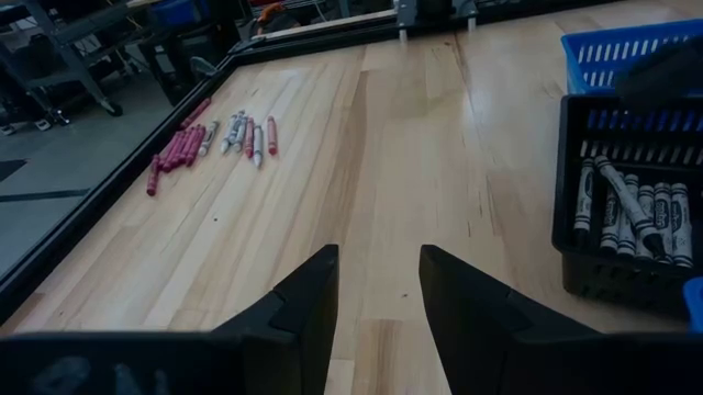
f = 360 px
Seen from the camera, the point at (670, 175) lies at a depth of 24.9 cm.
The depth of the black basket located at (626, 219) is 22.1 cm.
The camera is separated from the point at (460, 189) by 29.0 cm.
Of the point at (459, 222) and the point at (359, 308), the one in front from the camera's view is the point at (359, 308).
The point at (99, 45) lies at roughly 321.8 cm from the camera.
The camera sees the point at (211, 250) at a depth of 29.7 cm.
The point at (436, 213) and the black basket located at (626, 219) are 12.1 cm apart.
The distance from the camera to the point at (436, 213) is 27.7 cm.
